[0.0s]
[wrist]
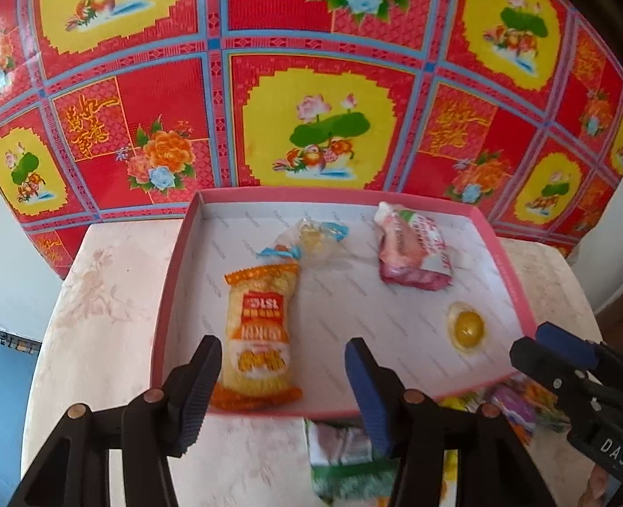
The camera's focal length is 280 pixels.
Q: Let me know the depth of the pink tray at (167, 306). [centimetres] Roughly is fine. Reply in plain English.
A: The camera depth at the pink tray at (167, 306) is 15 cm.
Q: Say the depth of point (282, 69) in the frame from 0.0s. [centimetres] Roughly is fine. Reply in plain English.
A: The camera is separated from point (282, 69) in the frame from 0.0s by 15 cm.
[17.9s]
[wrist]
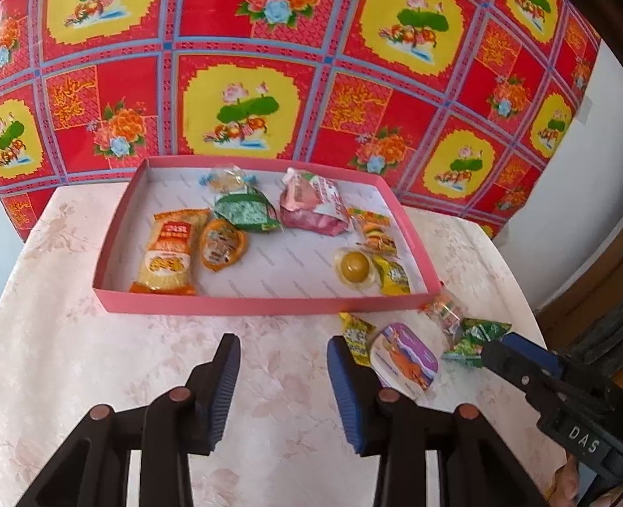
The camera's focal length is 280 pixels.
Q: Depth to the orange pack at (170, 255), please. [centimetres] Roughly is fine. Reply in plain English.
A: The orange pack at (170, 255) appears at a camera distance of 18 cm.
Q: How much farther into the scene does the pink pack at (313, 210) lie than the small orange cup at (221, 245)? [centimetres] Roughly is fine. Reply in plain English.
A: The depth of the pink pack at (313, 210) exceeds that of the small orange cup at (221, 245) by 4 cm.
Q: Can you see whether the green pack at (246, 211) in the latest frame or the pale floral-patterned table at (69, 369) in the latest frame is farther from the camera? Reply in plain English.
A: Looking at the green pack at (246, 211) in the latest frame and the pale floral-patterned table at (69, 369) in the latest frame, the one further back is the green pack.
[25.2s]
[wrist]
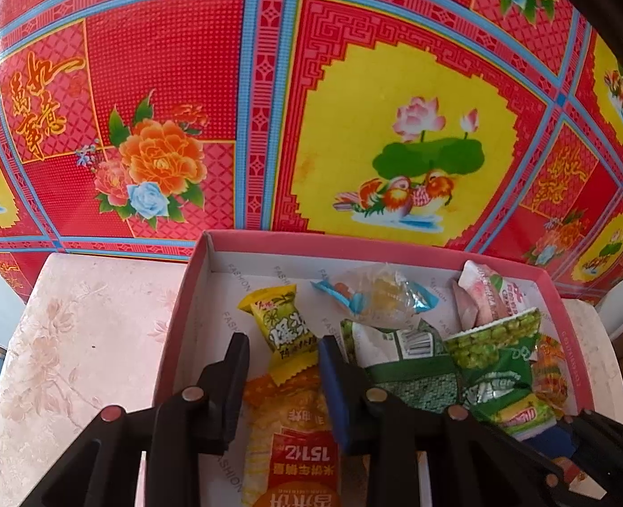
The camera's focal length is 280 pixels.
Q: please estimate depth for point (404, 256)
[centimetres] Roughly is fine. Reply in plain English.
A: In this image, the depth of point (404, 256) is roughly 16 cm.
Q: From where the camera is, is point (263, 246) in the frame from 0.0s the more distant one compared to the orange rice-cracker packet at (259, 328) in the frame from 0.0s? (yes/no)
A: yes
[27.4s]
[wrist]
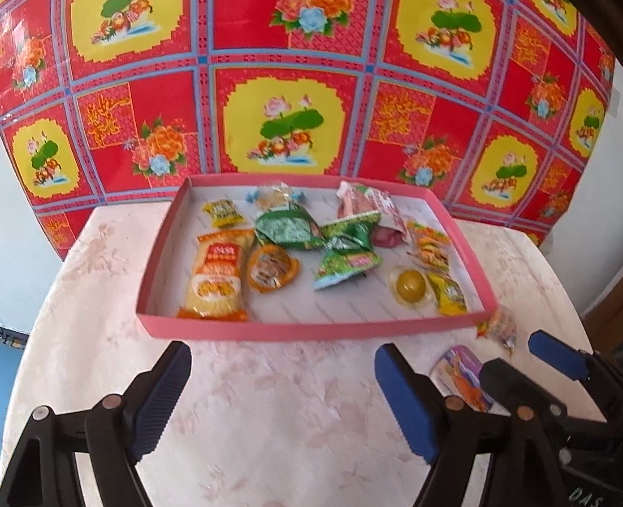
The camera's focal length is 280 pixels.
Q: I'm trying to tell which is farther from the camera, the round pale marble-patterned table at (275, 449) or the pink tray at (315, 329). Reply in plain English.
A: Measured from the camera, the farther of the round pale marble-patterned table at (275, 449) and the pink tray at (315, 329) is the pink tray.
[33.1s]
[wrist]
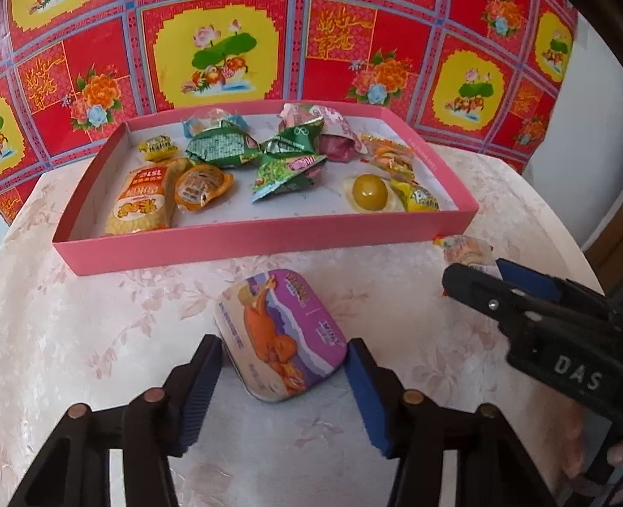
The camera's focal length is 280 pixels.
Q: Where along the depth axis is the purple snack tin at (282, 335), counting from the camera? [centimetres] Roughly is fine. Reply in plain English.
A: The range from the camera to the purple snack tin at (282, 335) is 11 cm.
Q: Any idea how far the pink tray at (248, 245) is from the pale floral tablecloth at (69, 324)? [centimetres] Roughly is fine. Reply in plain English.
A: The pink tray at (248, 245) and the pale floral tablecloth at (69, 324) are 12 cm apart.
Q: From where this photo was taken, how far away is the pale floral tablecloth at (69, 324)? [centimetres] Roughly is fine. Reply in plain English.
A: From where the picture was taken, the pale floral tablecloth at (69, 324) is about 11 cm away.
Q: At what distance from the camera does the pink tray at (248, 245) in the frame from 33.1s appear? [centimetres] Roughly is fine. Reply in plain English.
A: From the lens, the pink tray at (248, 245) in the frame from 33.1s is about 15 cm away.
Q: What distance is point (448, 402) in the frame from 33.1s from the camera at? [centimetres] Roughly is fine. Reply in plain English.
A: The camera's distance to point (448, 402) in the frame from 33.1s comes out to 12 cm.
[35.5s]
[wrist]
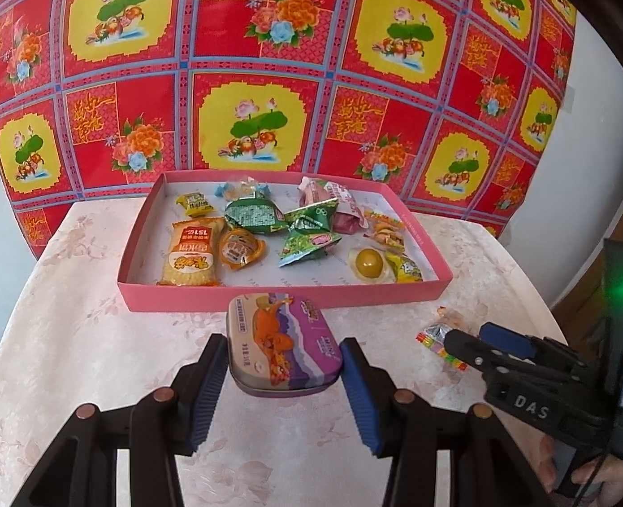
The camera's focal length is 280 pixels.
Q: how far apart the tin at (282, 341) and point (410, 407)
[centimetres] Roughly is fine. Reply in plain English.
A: The tin at (282, 341) and point (410, 407) are 6 cm apart.
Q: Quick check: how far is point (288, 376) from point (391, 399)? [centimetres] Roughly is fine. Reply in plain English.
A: Between point (288, 376) and point (391, 399), the distance is 4 cm.
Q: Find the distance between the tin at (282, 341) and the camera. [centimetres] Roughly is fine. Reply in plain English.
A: The tin at (282, 341) appears at a camera distance of 11 cm.
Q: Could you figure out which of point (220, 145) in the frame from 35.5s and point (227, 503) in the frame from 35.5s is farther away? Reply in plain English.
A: Between point (220, 145) in the frame from 35.5s and point (227, 503) in the frame from 35.5s, the more distant from the lens is point (220, 145) in the frame from 35.5s.
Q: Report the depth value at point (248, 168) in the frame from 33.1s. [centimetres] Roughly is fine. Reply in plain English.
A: The depth of point (248, 168) in the frame from 33.1s is 21 cm.
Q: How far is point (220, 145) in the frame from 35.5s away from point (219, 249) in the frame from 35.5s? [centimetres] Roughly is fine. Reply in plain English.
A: The Euclidean distance from point (220, 145) in the frame from 35.5s to point (219, 249) in the frame from 35.5s measures 13 cm.
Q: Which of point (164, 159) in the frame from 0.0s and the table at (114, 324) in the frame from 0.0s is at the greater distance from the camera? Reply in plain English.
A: Of the two, point (164, 159) in the frame from 0.0s and the table at (114, 324) in the frame from 0.0s, the farther is point (164, 159) in the frame from 0.0s.
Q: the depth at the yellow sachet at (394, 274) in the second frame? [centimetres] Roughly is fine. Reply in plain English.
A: The yellow sachet at (394, 274) in the second frame is at a depth of 24 cm.
